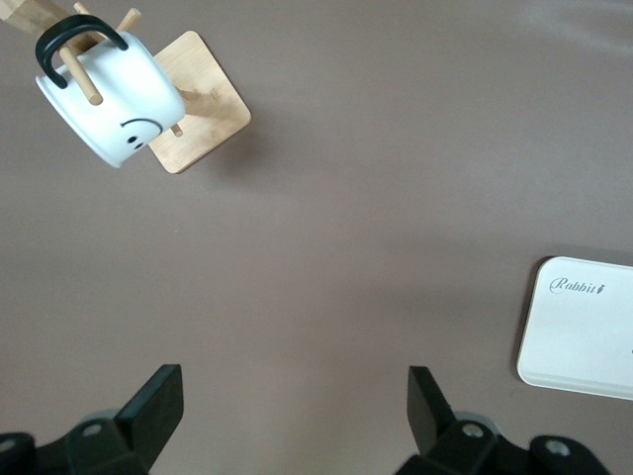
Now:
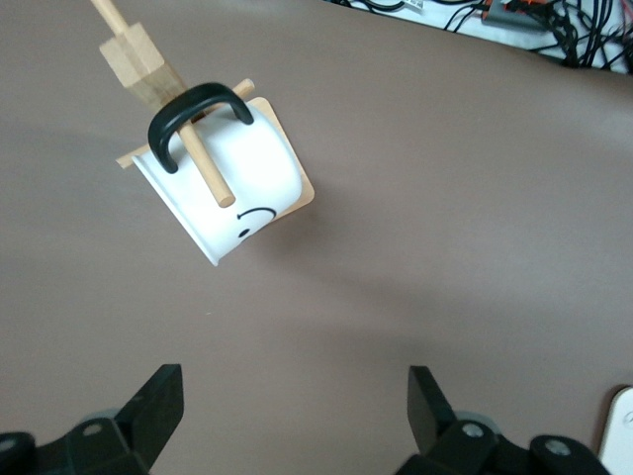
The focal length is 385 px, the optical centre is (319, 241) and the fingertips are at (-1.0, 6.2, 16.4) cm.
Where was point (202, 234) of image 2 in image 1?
[95, 140]
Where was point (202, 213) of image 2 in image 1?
[90, 121]
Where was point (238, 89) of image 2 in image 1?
[125, 21]
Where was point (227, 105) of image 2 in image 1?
[101, 33]
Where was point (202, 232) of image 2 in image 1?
[94, 138]
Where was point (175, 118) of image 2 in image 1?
[51, 42]
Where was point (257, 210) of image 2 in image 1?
[139, 120]
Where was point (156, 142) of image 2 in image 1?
[42, 62]
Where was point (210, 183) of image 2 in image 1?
[83, 89]
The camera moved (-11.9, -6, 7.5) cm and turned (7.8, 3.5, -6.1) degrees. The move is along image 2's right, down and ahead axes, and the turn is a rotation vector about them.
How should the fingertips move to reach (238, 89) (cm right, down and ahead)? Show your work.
Match in image 1: (125, 21)
Lens distortion: small
Without the rotation = (125, 21) rotated by (-7.8, -3.5, 6.1) degrees = (130, 61)
Parallax in x = 130 - 238 = -108 px
Pixels from centre = 130 - 319 = -189 px
Depth = (focal length * move right - pixels from centre * move ahead) / parallax = (385 * (-11.9) - (-189) * 7.5) / (-108) = (-4581.5 - (-1417.5)) / (-108) = -3164 / (-108) = 29.3 cm
Right of the camera = (x - centre x) * depth / focal length = (238 - 319) * 29.3 / 385 = -6.2 cm
Down from the camera = (y - centre y) * depth / focal length = (89 - 241) * 29.3 / 385 = -11.6 cm
Offset = (right, down, depth) - fingertips = (-6.2, -11.6, 29.3) - (-1.0, 6.2, 16.4) = (-5.2, -17.8, 12.9) cm
Between the fingers? no
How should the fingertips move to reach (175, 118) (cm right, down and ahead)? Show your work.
Match in image 1: (51, 42)
Lens distortion: small
Without the rotation = (51, 42) rotated by (-7.8, -3.5, 6.1) degrees = (53, 70)
Parallax in x = 53 - 175 = -122 px
Pixels from centre = 53 - 319 = -266 px
Depth = (focal length * move right - pixels from centre * move ahead) / parallax = (385 * (-11.9) - (-266) * 7.5) / (-122) = (-4581.5 - (-1995)) / (-122) = -2586.5 / (-122) = 21.2 cm
Right of the camera = (x - centre x) * depth / focal length = (175 - 319) * 21.2 / 385 = -7.9 cm
Down from the camera = (y - centre y) * depth / focal length = (118 - 241) * 21.2 / 385 = -6.8 cm
Offset = (right, down, depth) - fingertips = (-7.9, -6.8, 21.2) - (-1.0, 6.2, 16.4) = (-6.9, -13.0, 4.8) cm
Between the fingers? no
